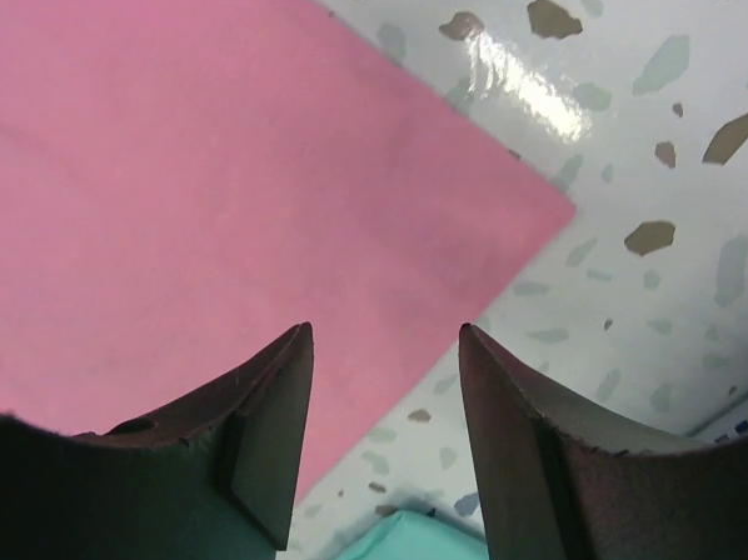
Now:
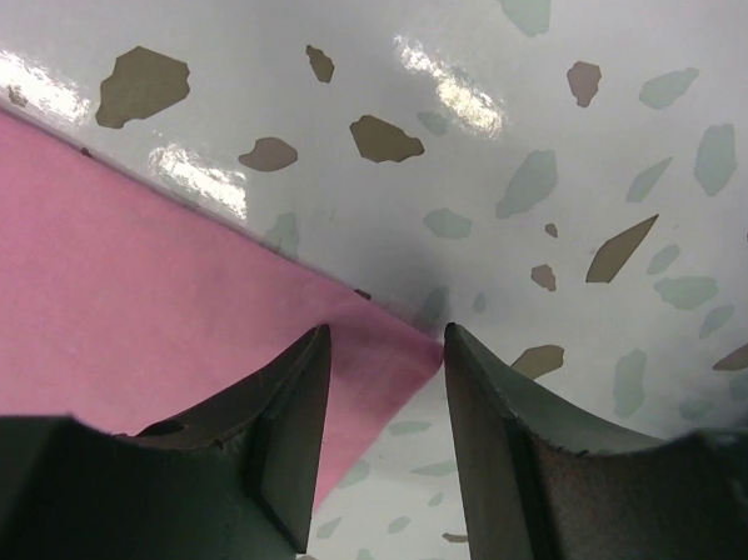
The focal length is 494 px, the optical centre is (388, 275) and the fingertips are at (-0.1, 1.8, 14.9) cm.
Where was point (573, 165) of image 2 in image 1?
[704, 50]
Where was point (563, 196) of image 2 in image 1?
[692, 79]
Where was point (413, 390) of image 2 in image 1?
[540, 250]
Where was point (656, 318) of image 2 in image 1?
out of view
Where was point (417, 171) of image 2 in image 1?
[573, 48]
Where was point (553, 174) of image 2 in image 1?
[686, 57]
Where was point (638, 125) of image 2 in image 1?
out of view
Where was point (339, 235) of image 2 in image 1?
[503, 100]
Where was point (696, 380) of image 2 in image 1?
out of view
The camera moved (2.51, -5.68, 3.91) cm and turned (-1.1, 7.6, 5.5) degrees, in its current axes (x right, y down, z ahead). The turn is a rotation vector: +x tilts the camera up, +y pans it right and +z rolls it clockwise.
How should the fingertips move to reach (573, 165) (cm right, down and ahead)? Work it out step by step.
Same point in image 1: (704, 50)
Lens distortion: small
With the camera's turn undone = (704, 50) rotated by (1.1, -7.6, -5.5) degrees = (599, 30)
Disparity in y = 30 - 165 = -135 px
Pixels from centre = 30 - 275 = -245 px
Depth = (focal length · move down - pixels from centre · move ahead) / disparity = (494 · (-5.68) - (-245) · 3.91) / (-135) = (-2805.92 - (-957.95)) / (-135) = -1847.97 / (-135) = 13.7 cm
Right of the camera = (x - centre x) · depth / focal length = (573 - 388) · 13.7 / 494 = 5.1 cm
Down from the camera = (y - centre y) · depth / focal length = (165 - 275) · 13.7 / 494 = -3.1 cm
From the fingertips = (right, down, depth) - fingertips = (5.1, -3.1, 13.7) - (-0.1, 1.8, 14.9) = (5.2, -4.9, -1.2) cm
Is that point where the fingertips would close? no
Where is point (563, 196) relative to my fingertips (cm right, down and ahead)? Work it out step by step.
Same point in image 1: (692, 79)
Lens distortion: small
With the camera's turn undone = (692, 79) rotated by (1.1, -7.6, -5.5) degrees = (591, 58)
Disparity in y = 58 - 196 = -138 px
Pixels from centre = 58 - 275 = -217 px
Depth = (focal length · move down - pixels from centre · move ahead) / disparity = (494 · (-5.68) - (-217) · 3.91) / (-138) = (-2805.92 - (-848.47)) / (-138) = -1957.45 / (-138) = 14.2 cm
Right of the camera = (x - centre x) · depth / focal length = (563 - 388) · 14.2 / 494 = 5.0 cm
Down from the camera = (y - centre y) · depth / focal length = (196 - 275) · 14.2 / 494 = -2.3 cm
From the fingertips = (right, down, depth) - fingertips = (5.0, -2.3, 14.2) - (-0.1, 1.8, 14.9) = (5.1, -4.1, -0.7) cm
Is that point where the fingertips would close? no
